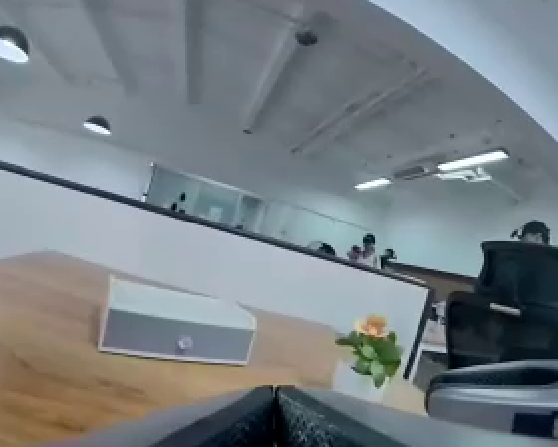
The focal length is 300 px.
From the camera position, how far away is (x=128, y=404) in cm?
26.6

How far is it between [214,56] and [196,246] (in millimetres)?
2722

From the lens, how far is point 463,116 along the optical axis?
2.654 metres

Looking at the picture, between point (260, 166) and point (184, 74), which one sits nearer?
point (184, 74)

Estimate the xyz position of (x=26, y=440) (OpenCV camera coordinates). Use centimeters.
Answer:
(-20.0, 17.0, 15.9)

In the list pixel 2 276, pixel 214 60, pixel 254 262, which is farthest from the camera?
pixel 214 60

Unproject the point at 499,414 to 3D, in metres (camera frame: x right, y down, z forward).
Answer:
(0.121, 0.101, 0.125)

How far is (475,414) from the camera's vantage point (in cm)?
13.5

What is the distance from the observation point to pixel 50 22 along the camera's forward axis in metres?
2.272

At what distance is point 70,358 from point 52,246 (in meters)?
0.610

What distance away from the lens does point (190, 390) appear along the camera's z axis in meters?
0.339

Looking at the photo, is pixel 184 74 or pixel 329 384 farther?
pixel 184 74

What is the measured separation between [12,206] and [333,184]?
3798 mm

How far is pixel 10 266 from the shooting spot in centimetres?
49.6

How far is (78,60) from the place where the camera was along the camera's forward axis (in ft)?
9.571

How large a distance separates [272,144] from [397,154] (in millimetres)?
1634

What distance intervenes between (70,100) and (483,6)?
4134 mm

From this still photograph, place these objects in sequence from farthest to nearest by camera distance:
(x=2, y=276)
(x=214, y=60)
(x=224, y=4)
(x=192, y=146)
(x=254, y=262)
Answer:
1. (x=192, y=146)
2. (x=214, y=60)
3. (x=224, y=4)
4. (x=254, y=262)
5. (x=2, y=276)

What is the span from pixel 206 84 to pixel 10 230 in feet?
10.260

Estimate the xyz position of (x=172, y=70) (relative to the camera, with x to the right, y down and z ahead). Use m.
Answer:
(-1.202, -1.763, 3.139)

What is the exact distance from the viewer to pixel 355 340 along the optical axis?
0.422 meters

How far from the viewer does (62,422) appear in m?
0.198

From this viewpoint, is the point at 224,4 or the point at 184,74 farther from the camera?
the point at 184,74
